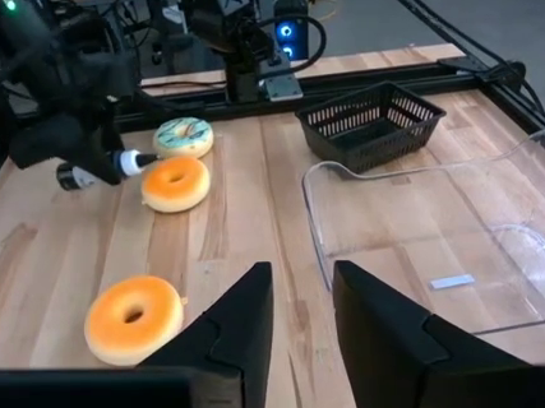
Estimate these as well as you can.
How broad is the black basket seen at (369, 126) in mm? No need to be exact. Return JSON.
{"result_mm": 163}

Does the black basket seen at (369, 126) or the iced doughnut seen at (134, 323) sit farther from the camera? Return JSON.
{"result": "black basket"}

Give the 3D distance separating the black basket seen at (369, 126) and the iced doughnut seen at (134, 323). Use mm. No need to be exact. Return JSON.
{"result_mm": 404}

